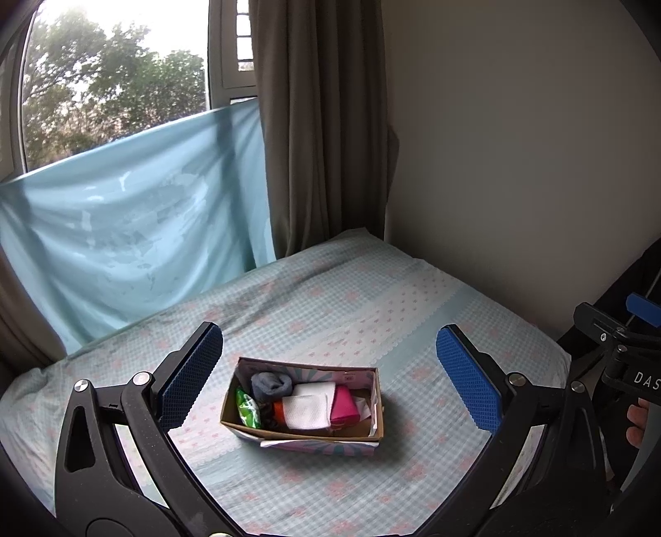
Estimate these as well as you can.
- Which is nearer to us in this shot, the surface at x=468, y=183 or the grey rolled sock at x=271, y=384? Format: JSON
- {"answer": "grey rolled sock at x=271, y=384"}
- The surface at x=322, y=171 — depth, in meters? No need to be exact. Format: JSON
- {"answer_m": 0.99}
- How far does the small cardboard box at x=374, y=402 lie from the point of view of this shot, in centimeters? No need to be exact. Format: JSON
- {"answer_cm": 47}
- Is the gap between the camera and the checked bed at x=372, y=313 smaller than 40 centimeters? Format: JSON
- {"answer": false}
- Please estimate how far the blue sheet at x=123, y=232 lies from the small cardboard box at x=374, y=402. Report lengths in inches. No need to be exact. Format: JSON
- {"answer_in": 39}
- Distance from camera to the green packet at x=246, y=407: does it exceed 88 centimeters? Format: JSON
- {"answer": false}
